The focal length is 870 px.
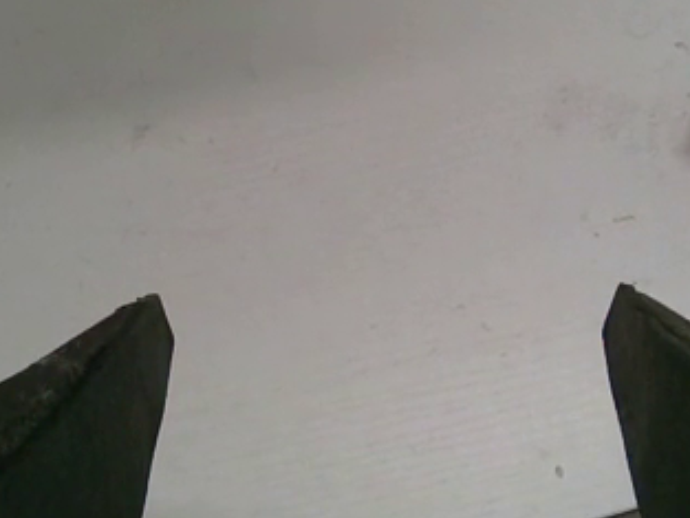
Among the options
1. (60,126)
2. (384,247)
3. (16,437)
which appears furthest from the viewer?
(384,247)

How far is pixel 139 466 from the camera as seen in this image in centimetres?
12.9

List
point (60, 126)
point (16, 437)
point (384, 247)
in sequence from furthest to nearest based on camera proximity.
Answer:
1. point (384, 247)
2. point (60, 126)
3. point (16, 437)

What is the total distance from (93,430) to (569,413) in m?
0.283

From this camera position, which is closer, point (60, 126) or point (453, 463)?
point (60, 126)

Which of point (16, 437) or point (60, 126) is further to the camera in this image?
point (60, 126)

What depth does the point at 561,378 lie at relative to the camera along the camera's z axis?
14.12 inches

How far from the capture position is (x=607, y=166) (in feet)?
1.167

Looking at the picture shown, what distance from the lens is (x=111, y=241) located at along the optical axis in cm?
32.8

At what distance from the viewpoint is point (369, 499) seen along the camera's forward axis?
35.0cm

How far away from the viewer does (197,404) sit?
337 millimetres

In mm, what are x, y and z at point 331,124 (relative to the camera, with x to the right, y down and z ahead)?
(-5, -53, 338)

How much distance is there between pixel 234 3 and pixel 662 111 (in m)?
0.182

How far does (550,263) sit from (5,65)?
0.745ft

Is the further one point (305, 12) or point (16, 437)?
point (305, 12)

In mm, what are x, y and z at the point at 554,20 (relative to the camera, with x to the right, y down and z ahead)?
(86, -98, 348)

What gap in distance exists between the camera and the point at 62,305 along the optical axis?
0.327m

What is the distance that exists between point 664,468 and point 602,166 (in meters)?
0.254

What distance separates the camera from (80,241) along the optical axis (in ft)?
1.070

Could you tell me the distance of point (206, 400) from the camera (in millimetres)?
337

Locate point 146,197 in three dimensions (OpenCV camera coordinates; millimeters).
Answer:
(-76, -24, 329)

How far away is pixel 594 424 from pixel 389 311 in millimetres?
98

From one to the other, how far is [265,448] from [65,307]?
94mm
